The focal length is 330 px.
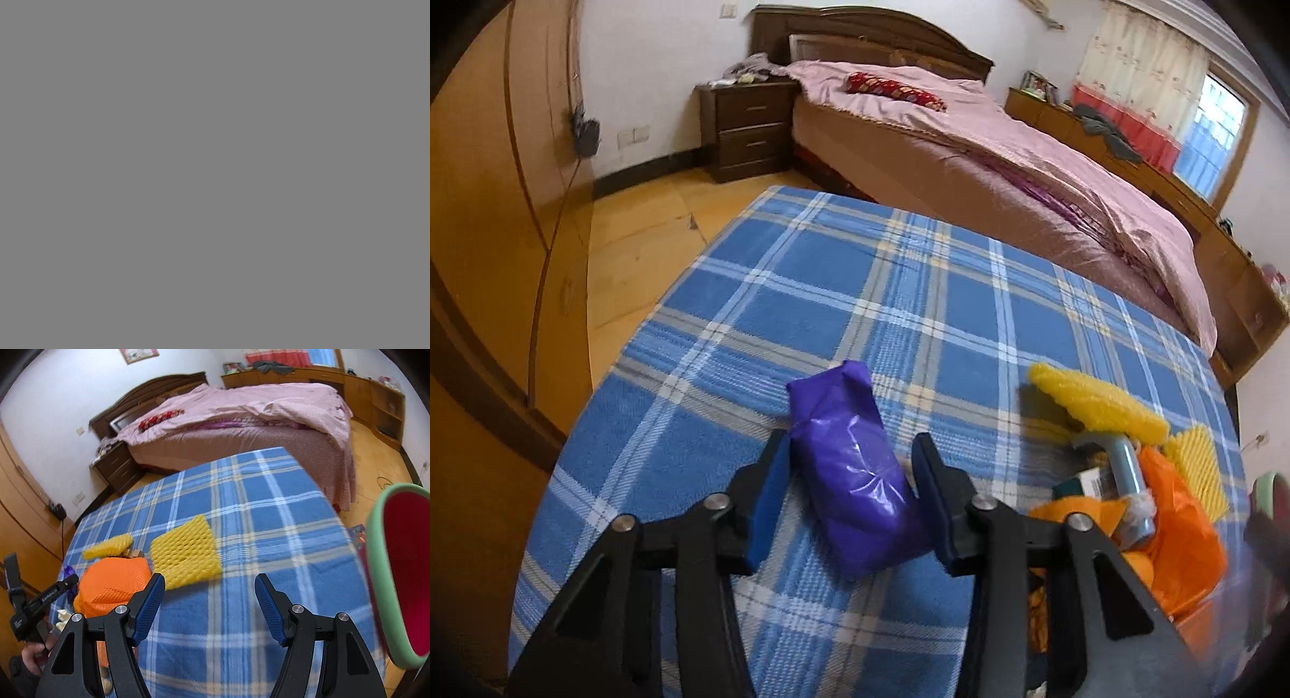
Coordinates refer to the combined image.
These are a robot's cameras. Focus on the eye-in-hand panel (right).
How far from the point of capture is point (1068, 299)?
228mm

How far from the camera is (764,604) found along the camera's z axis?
0.09m

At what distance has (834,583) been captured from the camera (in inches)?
3.80

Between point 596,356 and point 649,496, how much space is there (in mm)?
914

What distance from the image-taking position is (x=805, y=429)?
0.11 meters

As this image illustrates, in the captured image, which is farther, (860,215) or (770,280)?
(860,215)

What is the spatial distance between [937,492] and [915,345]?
98mm

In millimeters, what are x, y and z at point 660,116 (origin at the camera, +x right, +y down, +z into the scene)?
(-994, -1214, 1122)

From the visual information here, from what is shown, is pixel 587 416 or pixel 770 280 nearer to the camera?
pixel 587 416

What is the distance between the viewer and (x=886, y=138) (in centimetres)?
96.3

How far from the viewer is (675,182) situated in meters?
1.37

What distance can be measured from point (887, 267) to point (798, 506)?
0.502 ft

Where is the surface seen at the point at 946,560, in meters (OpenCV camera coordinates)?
(0.021, 0.049, 0.065)

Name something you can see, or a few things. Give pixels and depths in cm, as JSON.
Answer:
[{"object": "purple bag", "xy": [856, 483], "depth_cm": 9.9}]

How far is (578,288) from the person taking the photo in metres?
0.75

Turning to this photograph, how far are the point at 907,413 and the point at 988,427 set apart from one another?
0.04m

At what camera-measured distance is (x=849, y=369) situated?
120 mm

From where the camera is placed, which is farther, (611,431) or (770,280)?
(770,280)
